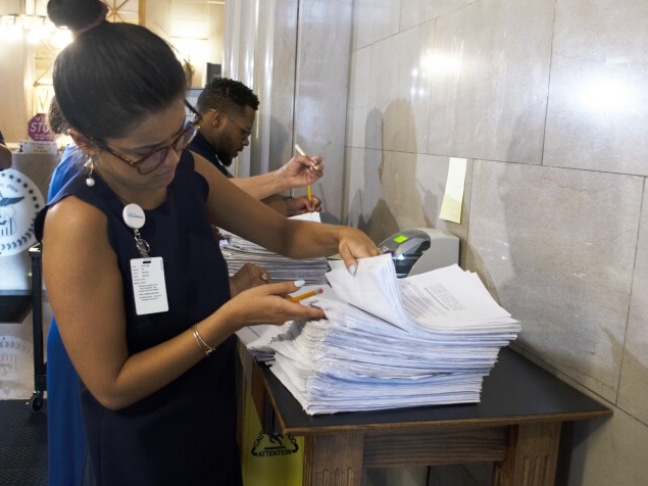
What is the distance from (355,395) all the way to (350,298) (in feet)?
0.55

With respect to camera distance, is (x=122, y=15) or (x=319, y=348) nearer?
(x=319, y=348)

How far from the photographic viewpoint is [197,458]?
1272 mm

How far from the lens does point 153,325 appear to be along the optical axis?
47.2 inches

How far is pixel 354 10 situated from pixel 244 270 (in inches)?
67.9

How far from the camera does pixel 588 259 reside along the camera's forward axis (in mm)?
1300

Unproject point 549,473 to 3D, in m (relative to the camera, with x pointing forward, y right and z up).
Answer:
(1.29, 0.43, -0.43)

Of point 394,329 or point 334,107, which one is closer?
point 394,329

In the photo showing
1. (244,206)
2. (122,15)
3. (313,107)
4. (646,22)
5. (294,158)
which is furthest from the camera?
(122,15)

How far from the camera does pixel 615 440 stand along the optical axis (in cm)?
123

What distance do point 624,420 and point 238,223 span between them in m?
0.87

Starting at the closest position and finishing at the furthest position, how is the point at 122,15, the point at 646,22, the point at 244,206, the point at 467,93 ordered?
1. the point at 646,22
2. the point at 244,206
3. the point at 467,93
4. the point at 122,15

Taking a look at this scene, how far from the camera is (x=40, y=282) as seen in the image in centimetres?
327

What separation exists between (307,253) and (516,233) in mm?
479

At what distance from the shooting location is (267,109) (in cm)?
301

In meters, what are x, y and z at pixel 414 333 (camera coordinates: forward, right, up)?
(1.19, 0.16, -0.16)

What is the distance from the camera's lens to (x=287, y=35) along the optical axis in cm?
296

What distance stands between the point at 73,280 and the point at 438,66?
1.29m

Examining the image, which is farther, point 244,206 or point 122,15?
point 122,15

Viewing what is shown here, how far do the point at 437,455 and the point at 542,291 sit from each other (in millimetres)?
426

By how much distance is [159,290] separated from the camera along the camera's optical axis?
118 centimetres

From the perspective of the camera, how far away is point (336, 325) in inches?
45.6

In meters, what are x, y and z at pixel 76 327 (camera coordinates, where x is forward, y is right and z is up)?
(1.09, -0.39, -0.13)
